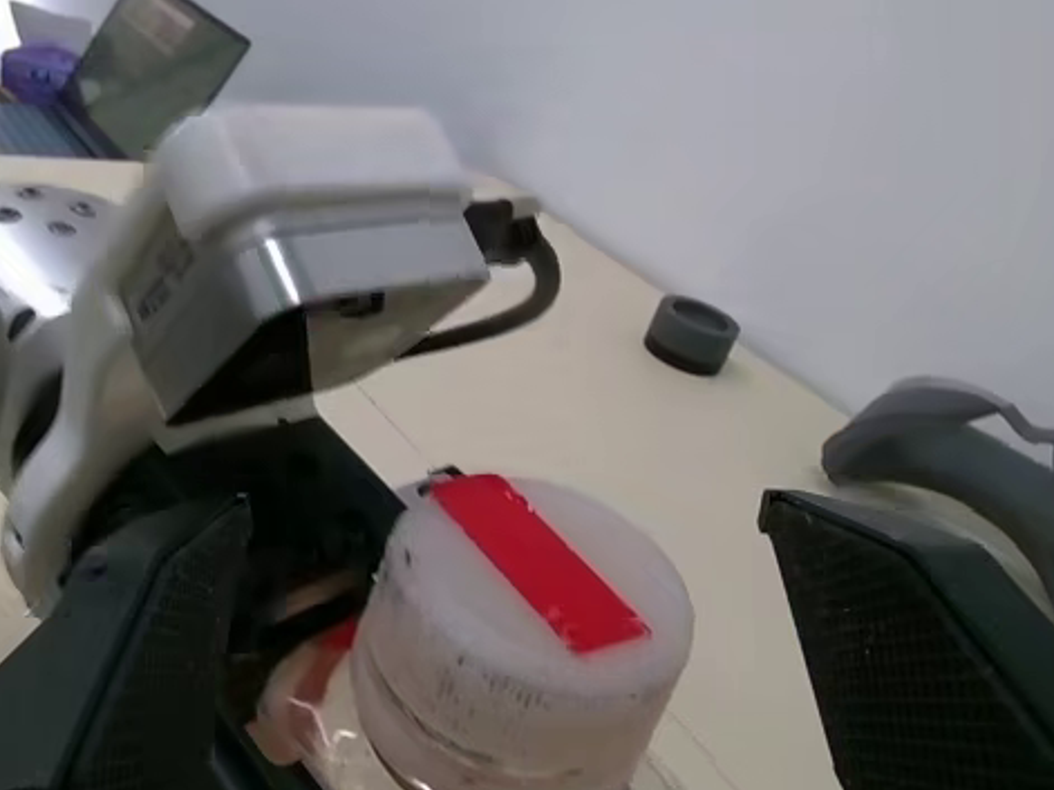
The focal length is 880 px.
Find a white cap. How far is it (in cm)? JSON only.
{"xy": [527, 627], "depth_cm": 9.7}
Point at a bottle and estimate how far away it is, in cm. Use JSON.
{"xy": [477, 730], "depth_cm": 9.7}
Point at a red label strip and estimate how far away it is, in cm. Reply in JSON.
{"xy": [542, 567], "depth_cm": 10.4}
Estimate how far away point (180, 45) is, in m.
0.929
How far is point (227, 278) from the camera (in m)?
0.106
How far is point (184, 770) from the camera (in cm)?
7.9
